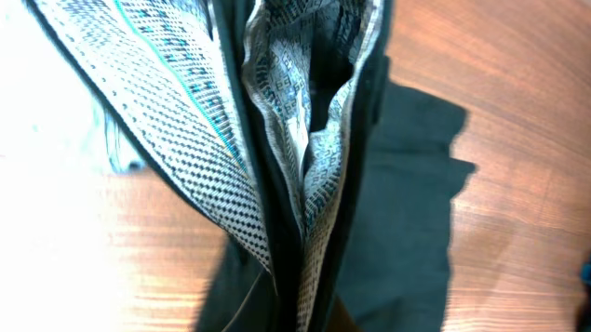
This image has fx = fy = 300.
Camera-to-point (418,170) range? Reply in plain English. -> In camera coordinates, point (418,170) has a depth of 0.407m.
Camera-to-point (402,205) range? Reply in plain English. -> In camera coordinates, point (402,205) has a depth of 0.400m.
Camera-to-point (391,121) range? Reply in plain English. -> In camera coordinates, point (391,121) has a depth of 0.381m.
